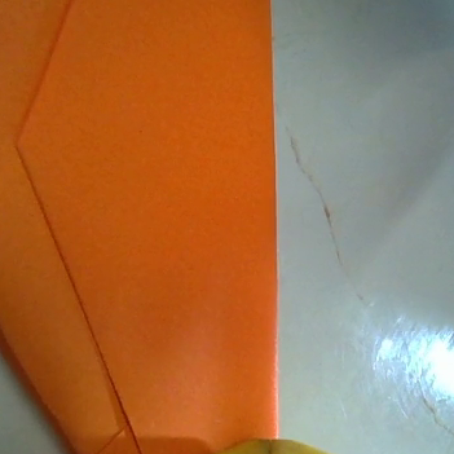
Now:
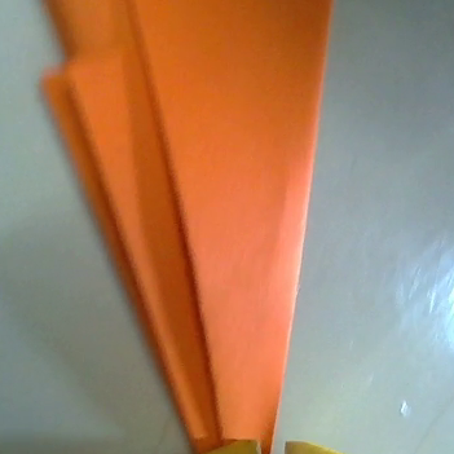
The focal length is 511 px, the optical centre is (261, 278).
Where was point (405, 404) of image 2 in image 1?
out of view
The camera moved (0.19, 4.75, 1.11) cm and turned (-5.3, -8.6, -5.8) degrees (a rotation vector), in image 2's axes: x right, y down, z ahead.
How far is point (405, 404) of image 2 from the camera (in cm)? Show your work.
Same point in image 1: out of view, so can't triangulate
Estimated depth ~ 12.2 cm
